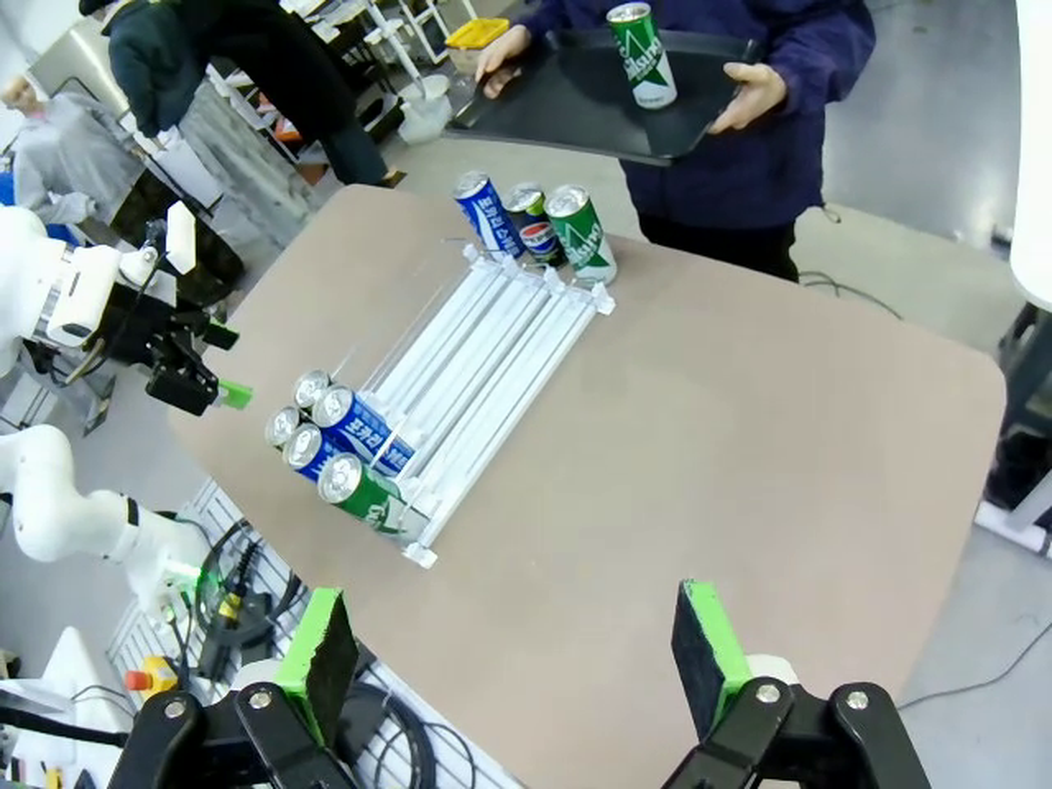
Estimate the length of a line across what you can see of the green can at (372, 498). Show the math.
Physical size ~ 4.7 cm
Endpoints: (361, 518), (385, 477)
Size in pixels = sqrt((385 - 361)**2 + (518 - 477)**2) = 48 px
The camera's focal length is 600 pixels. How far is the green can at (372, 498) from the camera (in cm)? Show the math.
Depth = focal length * physical size / size in pixels = 600 * 4.7 / 48 = 58.8 cm
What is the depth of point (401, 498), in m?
0.604
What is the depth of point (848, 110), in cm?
193.2
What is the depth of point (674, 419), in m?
0.611
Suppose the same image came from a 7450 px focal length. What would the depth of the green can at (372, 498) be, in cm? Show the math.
Depth = focal length * physical size / size in pixels = 7450 * 4.7 / 48 = 729.5 cm
